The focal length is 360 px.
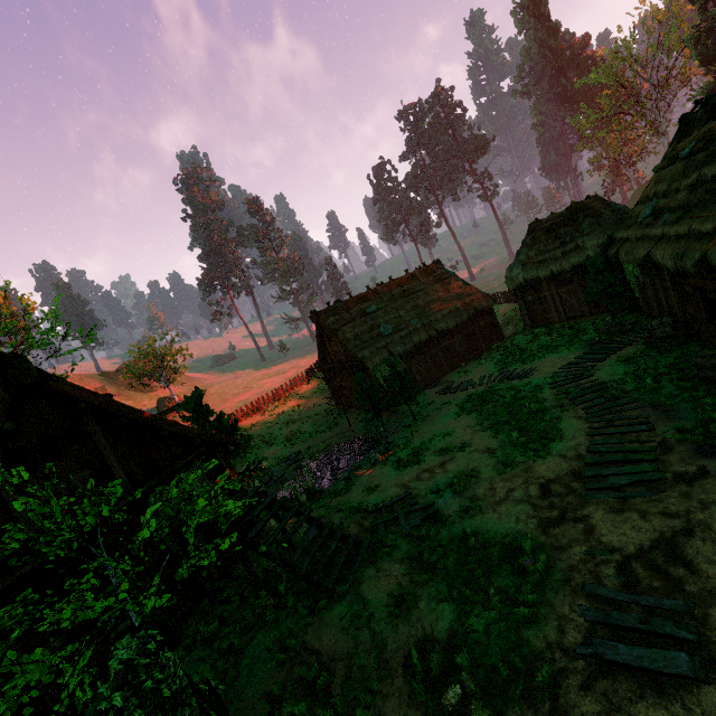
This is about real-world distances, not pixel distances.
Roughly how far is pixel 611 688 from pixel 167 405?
48.3 metres

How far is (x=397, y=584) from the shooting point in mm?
7750

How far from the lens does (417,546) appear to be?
8758mm

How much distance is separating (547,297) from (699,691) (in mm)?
21608

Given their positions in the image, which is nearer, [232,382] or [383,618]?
[383,618]

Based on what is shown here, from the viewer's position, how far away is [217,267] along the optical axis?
2864 inches

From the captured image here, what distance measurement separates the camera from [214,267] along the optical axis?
72438 mm

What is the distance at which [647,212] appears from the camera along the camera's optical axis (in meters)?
15.1

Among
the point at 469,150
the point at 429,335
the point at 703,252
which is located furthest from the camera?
the point at 469,150

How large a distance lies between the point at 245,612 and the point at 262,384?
1754 inches

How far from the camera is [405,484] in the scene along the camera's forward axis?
12.0 metres

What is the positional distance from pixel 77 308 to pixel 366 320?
80903 millimetres

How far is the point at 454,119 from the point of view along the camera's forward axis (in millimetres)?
68000

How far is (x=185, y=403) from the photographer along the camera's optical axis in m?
15.1

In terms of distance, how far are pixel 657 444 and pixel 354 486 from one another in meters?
9.97

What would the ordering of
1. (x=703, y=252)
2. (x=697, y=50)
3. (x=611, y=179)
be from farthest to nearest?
(x=611, y=179) > (x=697, y=50) > (x=703, y=252)

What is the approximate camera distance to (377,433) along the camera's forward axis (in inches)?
821

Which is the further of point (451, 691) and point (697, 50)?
point (697, 50)

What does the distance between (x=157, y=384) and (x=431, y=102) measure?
72.9 m

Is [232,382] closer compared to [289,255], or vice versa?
[232,382]

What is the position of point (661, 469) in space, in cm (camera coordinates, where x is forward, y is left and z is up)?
(802, -680, -249)

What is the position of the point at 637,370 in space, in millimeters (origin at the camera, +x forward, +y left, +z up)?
(12656, -9868, -455)

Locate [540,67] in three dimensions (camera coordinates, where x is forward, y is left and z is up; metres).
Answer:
(66.69, -34.07, 54.08)
